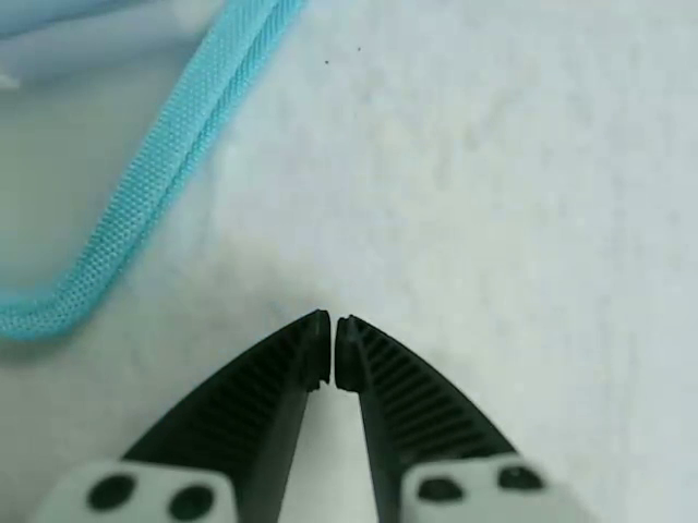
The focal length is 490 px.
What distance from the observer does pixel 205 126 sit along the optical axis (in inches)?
6.61

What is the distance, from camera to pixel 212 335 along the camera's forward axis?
0.531 ft

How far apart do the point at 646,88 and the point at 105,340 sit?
0.674ft

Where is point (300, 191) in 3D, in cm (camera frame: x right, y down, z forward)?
(-1.5, -2.2, 16.7)

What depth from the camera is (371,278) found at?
6.43 inches

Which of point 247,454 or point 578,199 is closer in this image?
point 247,454

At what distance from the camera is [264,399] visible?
0.100m

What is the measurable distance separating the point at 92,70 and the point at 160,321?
0.287 ft

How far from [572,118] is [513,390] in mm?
96

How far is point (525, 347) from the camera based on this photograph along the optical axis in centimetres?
16.3

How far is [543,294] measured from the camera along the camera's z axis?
0.166 metres

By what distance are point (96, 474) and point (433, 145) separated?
5.41 inches

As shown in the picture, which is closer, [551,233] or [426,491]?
[426,491]

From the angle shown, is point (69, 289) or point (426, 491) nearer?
point (426, 491)

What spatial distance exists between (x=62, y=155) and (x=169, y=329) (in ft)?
0.216

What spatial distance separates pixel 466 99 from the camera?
174mm

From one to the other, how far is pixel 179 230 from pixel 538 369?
0.128m

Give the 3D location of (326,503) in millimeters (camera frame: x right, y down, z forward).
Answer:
(-6, 78, 155)

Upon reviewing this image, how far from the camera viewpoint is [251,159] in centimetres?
17.0

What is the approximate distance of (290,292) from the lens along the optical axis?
163mm

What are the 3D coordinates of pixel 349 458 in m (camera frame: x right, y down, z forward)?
(0.002, 0.064, 0.157)
